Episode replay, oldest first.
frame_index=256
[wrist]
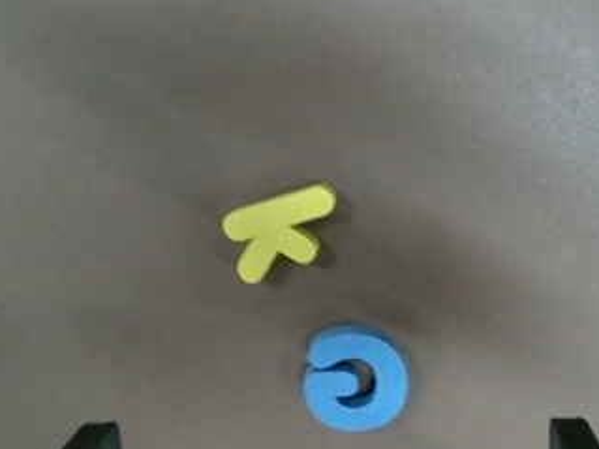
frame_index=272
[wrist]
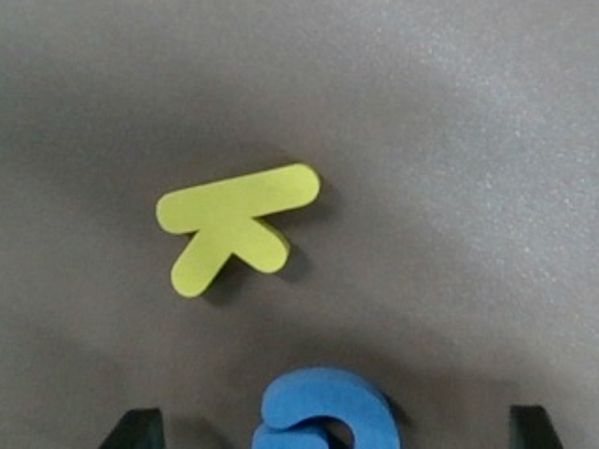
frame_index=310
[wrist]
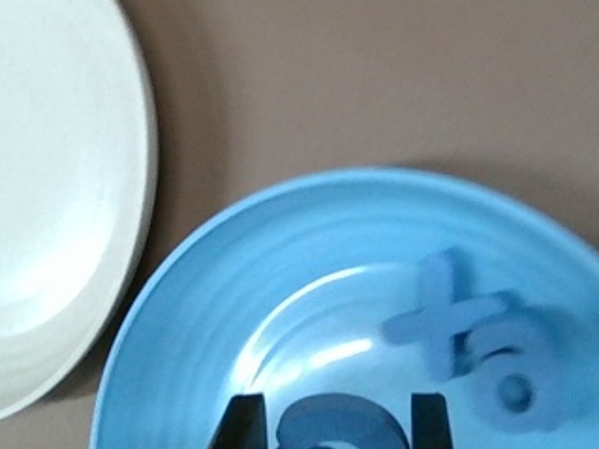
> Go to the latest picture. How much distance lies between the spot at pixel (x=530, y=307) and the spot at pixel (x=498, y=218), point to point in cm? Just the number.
3.0
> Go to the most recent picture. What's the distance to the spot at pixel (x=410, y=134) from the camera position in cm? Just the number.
22.9
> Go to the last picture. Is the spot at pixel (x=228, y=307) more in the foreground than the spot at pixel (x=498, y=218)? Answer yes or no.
no
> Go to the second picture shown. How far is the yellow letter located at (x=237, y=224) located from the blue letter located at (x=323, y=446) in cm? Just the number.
5.0
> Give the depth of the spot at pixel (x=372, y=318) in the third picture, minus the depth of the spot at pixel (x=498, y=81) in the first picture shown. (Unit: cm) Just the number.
3.2
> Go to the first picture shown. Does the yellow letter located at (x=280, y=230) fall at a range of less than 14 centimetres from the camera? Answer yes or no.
no
